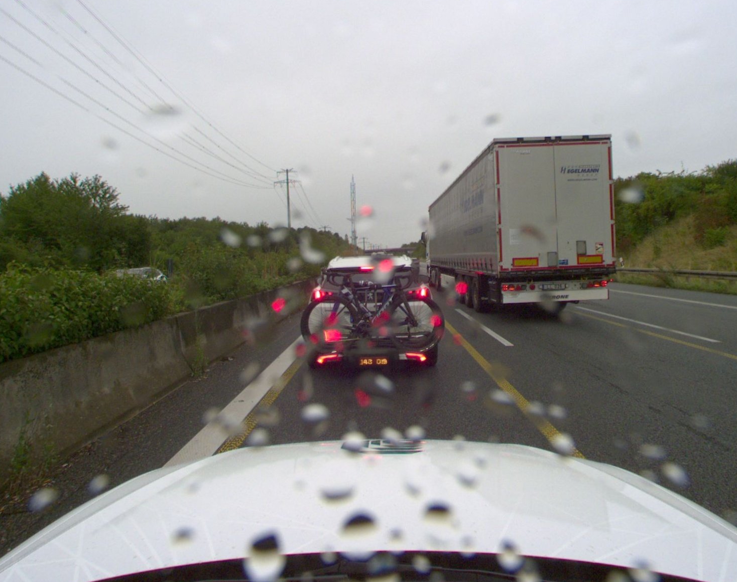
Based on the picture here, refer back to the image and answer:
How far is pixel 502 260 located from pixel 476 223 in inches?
109

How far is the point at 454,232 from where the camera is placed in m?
16.1

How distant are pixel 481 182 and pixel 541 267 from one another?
2.59 meters

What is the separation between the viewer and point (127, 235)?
46.6 m

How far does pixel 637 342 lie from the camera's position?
8.18m

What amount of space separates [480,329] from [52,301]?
7919 millimetres

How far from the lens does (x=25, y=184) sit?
48.1 metres

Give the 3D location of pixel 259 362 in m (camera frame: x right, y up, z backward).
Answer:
(-1.59, -1.03, -7.28)

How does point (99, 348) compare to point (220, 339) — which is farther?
point (220, 339)

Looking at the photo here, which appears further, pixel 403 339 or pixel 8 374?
pixel 403 339

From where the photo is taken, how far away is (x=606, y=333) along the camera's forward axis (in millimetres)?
9583

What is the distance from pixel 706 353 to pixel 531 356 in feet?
8.48

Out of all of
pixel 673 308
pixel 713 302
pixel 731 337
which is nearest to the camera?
pixel 731 337

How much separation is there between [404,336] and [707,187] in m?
39.0

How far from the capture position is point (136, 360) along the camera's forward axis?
17.5 ft

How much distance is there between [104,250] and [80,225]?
277cm

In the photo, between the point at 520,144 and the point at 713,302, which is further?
the point at 713,302

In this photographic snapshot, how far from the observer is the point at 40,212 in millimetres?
38787

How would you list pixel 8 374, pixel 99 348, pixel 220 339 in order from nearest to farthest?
1. pixel 8 374
2. pixel 99 348
3. pixel 220 339

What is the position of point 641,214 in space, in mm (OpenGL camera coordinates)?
(20918, 5778, -36636)

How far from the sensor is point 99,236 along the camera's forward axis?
41763 mm

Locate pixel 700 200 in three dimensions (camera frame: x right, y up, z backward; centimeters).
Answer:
(2308, 624, -3319)

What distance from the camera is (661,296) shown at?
1658 centimetres
